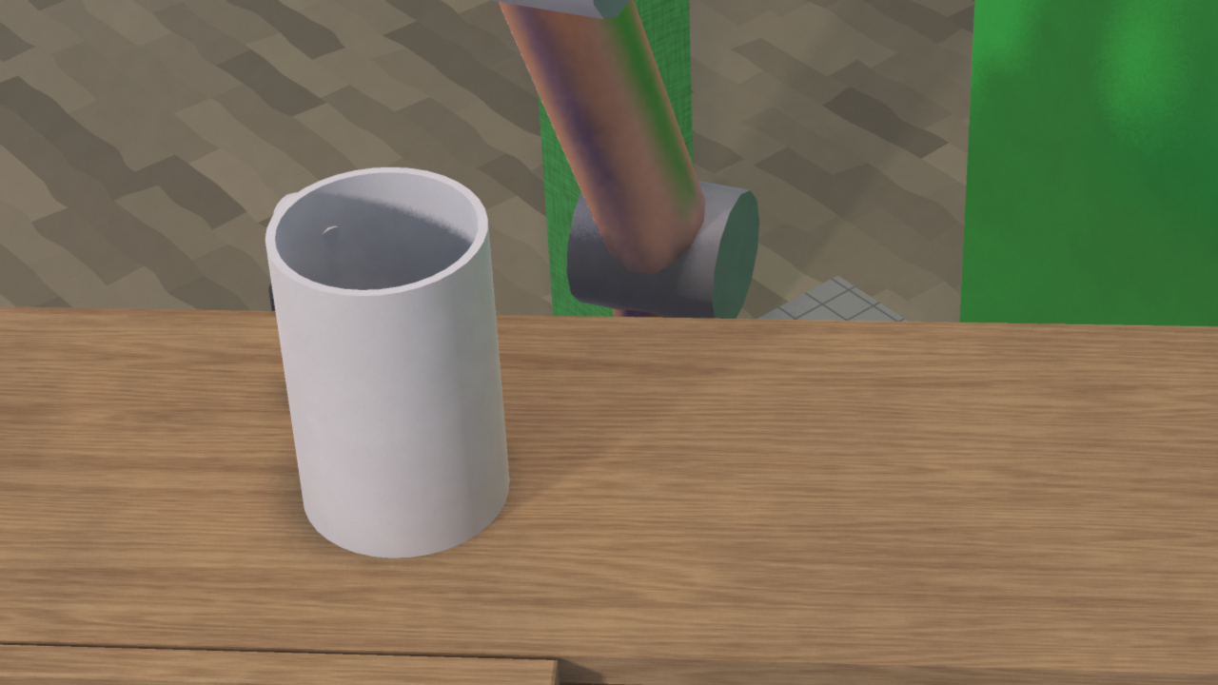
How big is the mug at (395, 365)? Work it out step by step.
Physical size ≈ 12.7 cm
Edges: (367, 168), (423, 554)
Size in pixels = √((423 − 367)² + (554 − 168)²) = 390 px
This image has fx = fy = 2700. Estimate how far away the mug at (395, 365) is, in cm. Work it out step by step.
Distance from the camera = focal length × physical size ÷ size in pixels = 2700 × 12.7 ÷ 390 = 87.9 cm
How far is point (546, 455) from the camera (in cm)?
92.6
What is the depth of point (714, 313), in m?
1.12
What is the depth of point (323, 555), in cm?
89.0
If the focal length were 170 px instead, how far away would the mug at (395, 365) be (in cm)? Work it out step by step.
Distance from the camera = focal length × physical size ÷ size in pixels = 170 × 12.7 ÷ 390 = 5.5 cm
